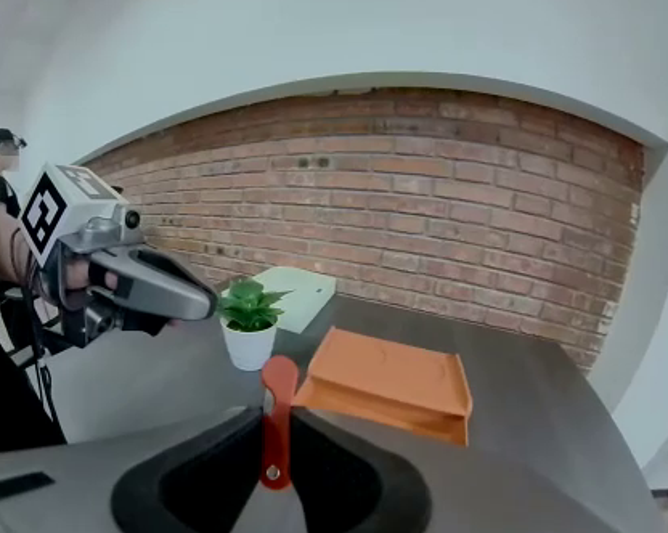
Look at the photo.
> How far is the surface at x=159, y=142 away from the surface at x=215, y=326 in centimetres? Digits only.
108.6
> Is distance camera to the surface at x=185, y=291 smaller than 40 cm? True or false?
true
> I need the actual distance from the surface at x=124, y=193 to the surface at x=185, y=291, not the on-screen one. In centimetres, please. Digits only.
161.3
